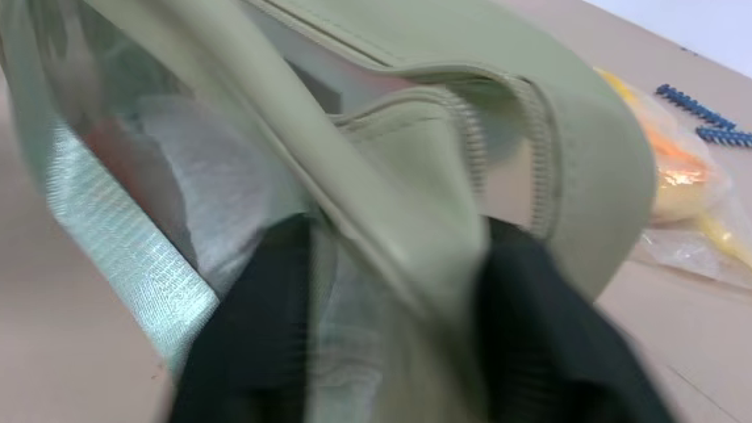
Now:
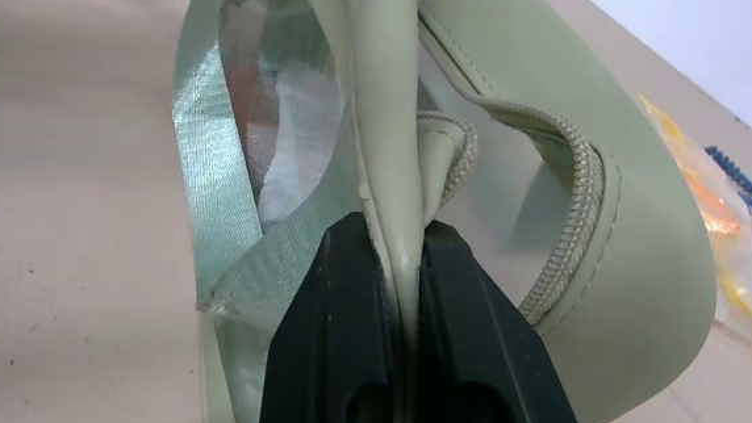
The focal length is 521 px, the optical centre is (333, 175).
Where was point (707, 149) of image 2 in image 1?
[659, 89]
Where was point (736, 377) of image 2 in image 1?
[742, 338]
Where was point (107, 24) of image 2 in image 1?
out of view
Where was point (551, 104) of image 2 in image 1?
[352, 173]
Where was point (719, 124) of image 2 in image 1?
[667, 59]
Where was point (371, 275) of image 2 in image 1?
on the gripper
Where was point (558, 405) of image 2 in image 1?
on the gripper
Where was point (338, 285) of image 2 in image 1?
on the gripper
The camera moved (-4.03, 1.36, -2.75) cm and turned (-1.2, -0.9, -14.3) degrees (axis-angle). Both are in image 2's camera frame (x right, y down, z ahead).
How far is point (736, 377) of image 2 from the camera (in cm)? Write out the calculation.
Same point in image 1: (742, 338)
Lens distortion: small
Without the rotation = (742, 338) rotated by (1.2, 0.9, 14.3) degrees = (700, 425)
Shift in y = 425 - 377 = 48 px
Pixels from centre = 425 - 175 = 250 px
Depth = (focal length · move down - pixels from centre · move ahead) / shift = (521 · 1.36 - 250 · (-2.75)) / 48 = (708.56 - (-687.5)) / 48 = 1396.06 / 48 = 29.1 cm
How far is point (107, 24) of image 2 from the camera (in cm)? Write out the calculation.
Same point in image 1: out of view, so can't triangulate
Depth by eye ≈ 33.7 cm
